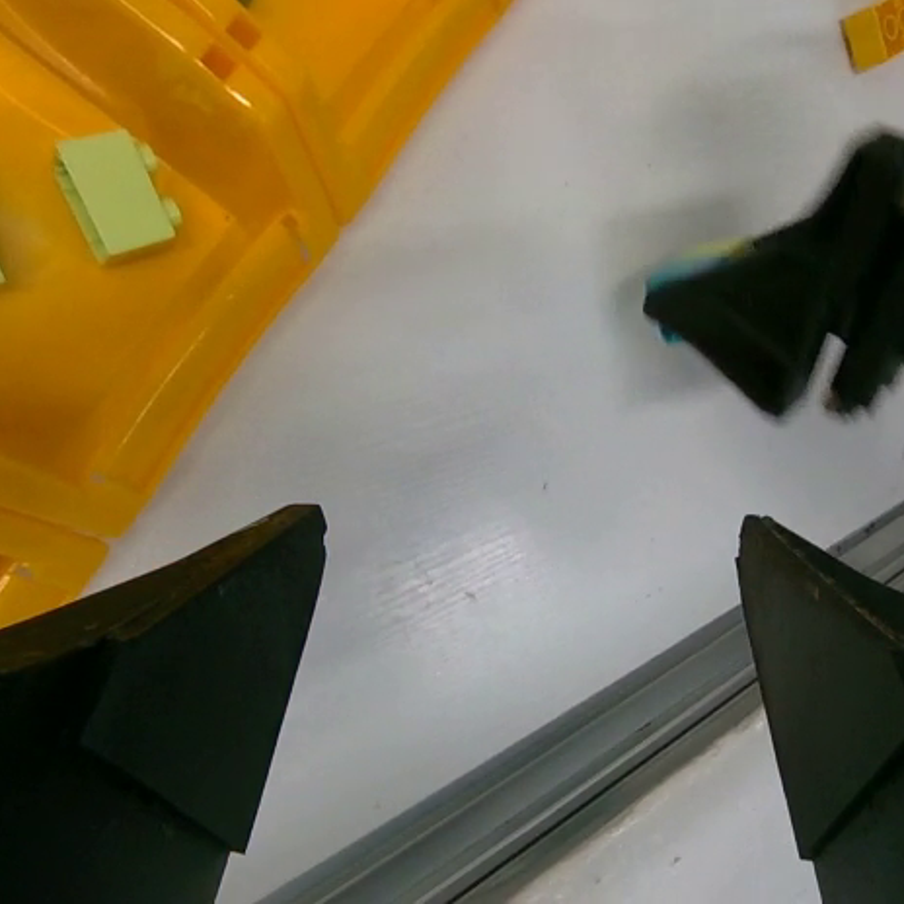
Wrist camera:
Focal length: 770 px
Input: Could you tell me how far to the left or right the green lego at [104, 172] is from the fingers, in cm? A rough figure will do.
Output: 12cm to the left
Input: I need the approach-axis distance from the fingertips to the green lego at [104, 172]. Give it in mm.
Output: about 110mm
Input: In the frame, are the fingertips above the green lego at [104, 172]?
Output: no
